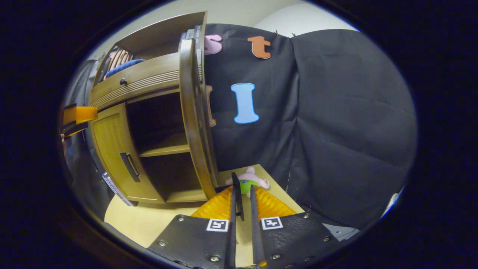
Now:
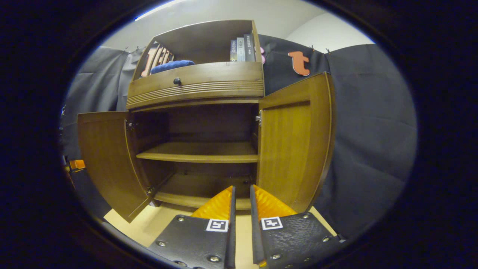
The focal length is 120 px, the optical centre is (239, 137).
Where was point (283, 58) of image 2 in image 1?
[242, 43]
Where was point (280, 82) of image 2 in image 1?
[236, 66]
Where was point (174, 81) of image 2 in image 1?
[121, 82]
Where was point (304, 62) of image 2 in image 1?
[265, 46]
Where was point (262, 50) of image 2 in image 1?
[219, 37]
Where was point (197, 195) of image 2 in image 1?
[166, 190]
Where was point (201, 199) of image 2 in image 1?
[170, 193]
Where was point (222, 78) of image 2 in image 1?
[162, 70]
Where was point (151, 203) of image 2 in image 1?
[130, 204]
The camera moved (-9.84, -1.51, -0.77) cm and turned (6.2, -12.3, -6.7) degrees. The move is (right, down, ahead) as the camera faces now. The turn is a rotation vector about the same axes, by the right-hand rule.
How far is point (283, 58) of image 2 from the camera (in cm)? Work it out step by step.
Match in image 1: (242, 43)
Lens distortion: too large to triangulate
Estimated depth ≈ 73.6 cm
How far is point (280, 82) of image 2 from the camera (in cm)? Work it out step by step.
Match in image 1: (236, 66)
Lens distortion: too large to triangulate
Estimated depth ≈ 78.0 cm
